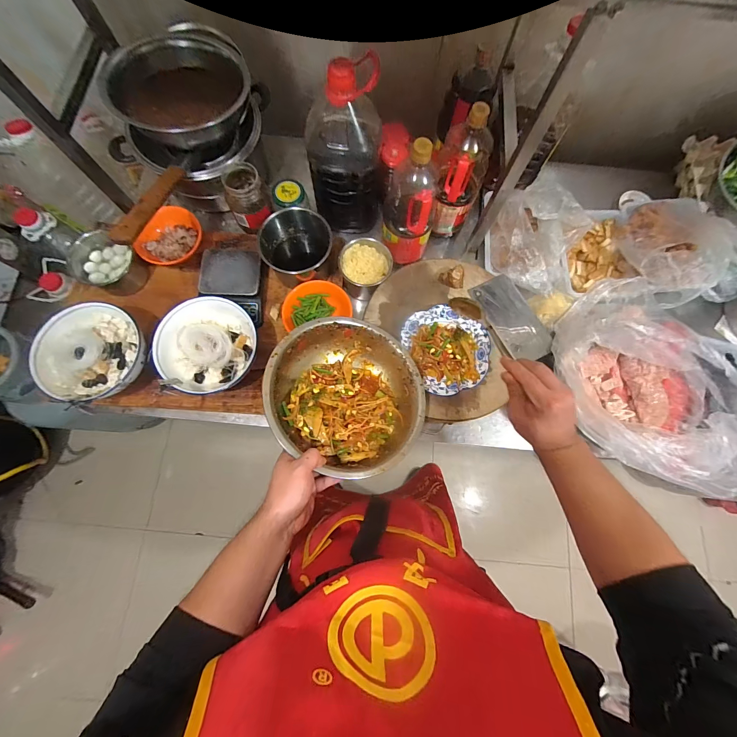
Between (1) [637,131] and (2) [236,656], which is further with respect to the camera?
(1) [637,131]

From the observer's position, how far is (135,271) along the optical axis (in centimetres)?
74.7

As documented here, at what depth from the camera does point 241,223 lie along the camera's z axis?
76.5cm

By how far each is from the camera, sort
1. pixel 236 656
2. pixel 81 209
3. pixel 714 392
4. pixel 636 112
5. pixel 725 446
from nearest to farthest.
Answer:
pixel 236 656
pixel 725 446
pixel 714 392
pixel 636 112
pixel 81 209

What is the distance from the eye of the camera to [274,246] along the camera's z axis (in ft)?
2.489

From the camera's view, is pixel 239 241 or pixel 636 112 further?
pixel 636 112

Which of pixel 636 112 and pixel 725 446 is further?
pixel 636 112

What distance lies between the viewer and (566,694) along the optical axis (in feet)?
0.647

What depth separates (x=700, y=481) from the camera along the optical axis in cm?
51.0

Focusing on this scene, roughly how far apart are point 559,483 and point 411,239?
553 millimetres

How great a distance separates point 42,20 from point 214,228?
0.546 metres

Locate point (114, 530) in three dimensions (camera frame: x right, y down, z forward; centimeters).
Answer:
(-116.3, 73.9, 148.7)

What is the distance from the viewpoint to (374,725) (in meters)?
0.192

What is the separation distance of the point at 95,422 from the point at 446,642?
1538 mm

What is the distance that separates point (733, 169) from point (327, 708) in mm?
1286

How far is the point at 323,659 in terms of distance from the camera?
22.9 centimetres

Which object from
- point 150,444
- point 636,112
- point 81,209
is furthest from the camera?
point 150,444

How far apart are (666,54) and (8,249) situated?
207.4 centimetres

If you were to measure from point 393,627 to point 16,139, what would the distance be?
153.3cm

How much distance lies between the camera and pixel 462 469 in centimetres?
147.6

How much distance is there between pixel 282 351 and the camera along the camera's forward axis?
0.540 metres

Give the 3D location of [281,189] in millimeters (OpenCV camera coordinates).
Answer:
(-197, -405, 734)

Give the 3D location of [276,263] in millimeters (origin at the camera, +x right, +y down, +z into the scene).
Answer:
(-221, -253, 776)
